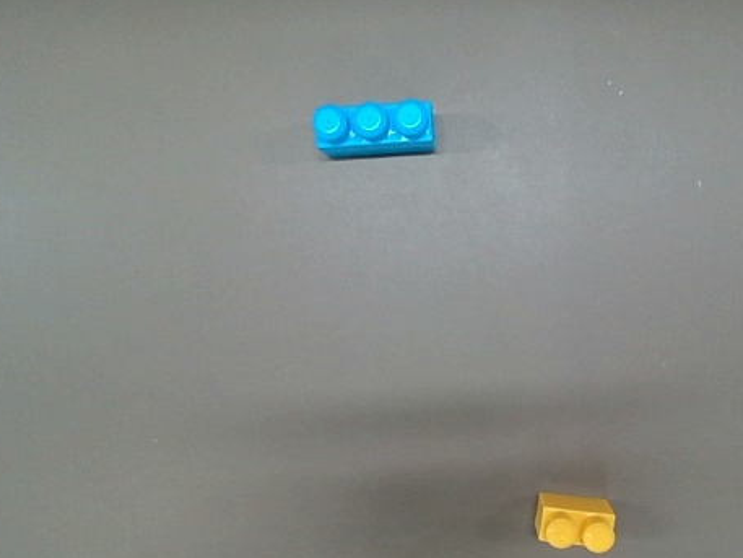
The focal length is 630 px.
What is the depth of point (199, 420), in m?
0.569
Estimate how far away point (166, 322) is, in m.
0.557
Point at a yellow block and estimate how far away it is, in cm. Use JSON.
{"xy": [568, 521], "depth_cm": 52.6}
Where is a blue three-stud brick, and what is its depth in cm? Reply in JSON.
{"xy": [373, 127], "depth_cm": 47.9}
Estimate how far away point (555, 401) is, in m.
0.559
